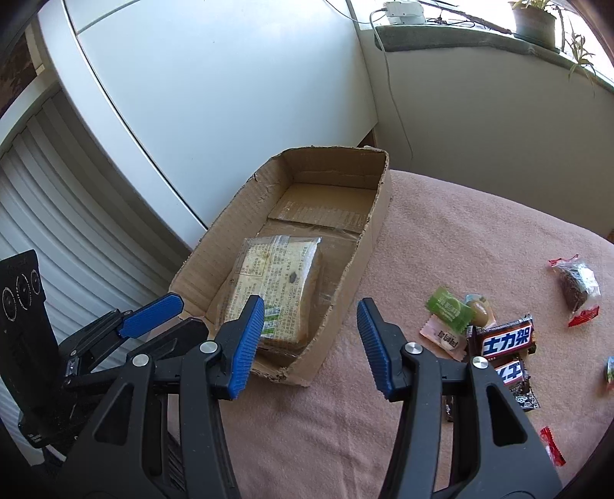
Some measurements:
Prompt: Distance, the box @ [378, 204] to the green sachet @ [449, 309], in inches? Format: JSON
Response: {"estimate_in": 5}

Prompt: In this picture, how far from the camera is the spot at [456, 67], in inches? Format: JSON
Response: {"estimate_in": 15}

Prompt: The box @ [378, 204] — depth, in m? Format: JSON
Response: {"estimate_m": 0.22}

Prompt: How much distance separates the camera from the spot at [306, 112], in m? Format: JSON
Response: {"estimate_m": 0.44}

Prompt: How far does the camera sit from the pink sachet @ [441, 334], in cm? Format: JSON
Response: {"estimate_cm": 17}

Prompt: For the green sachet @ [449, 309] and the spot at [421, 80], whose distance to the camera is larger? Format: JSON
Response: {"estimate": "spot at [421, 80]"}

